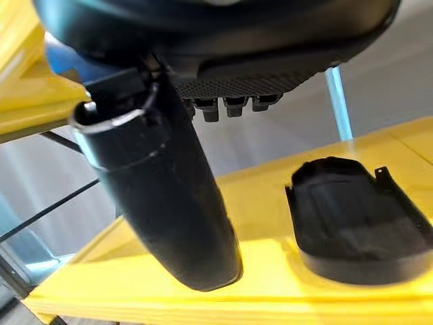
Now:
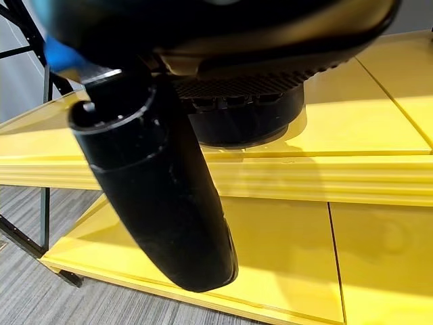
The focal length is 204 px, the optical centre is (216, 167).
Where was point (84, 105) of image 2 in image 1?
on the gripper
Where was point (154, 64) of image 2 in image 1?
on the gripper
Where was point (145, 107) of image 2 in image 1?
on the gripper
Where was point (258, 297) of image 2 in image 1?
out of view
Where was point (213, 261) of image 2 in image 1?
on the gripper
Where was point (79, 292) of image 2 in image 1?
out of view
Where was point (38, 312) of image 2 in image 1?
out of view
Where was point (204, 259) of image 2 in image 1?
on the gripper
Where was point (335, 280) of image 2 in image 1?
out of view
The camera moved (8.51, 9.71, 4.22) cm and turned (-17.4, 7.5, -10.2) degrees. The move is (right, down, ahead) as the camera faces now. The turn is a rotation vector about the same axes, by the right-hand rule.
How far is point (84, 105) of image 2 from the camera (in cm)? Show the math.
Match in image 1: it moves with the camera, so can't triangulate
Depth by eye ≈ 5.3 cm
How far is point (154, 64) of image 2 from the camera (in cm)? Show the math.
Match in image 1: it moves with the camera, so can't triangulate
Depth by eye ≈ 5.3 cm
